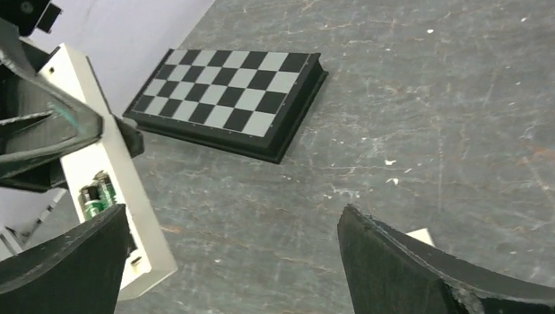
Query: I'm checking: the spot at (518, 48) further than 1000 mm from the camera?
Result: No.
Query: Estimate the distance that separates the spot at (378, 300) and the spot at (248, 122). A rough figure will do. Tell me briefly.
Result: Approximately 416 mm.
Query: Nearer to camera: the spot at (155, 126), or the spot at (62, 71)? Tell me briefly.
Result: The nearer one is the spot at (62, 71).
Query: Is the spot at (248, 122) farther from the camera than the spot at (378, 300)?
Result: Yes.
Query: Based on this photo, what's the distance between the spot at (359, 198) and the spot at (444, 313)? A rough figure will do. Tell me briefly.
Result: 361 mm
